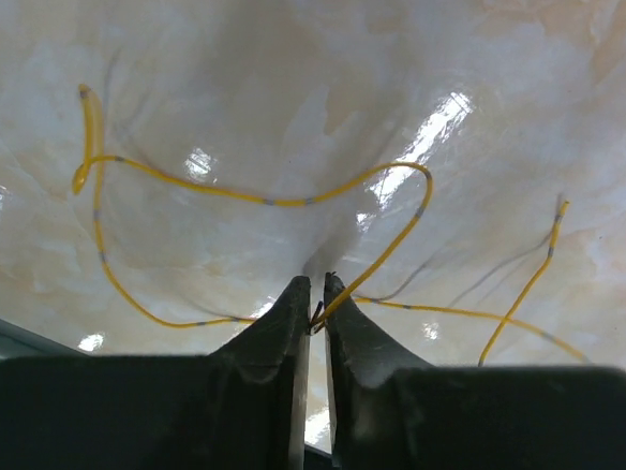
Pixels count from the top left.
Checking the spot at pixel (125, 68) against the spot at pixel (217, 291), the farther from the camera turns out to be the spot at pixel (217, 291).
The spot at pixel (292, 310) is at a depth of eleven centimetres.
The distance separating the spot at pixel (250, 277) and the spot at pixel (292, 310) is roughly five centimetres.
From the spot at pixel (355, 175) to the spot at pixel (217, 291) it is seven centimetres.
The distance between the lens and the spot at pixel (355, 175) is thirteen centimetres.
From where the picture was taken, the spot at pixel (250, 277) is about fifteen centimetres away.
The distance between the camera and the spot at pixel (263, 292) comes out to sixteen centimetres.
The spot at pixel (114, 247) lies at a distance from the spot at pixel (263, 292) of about five centimetres.
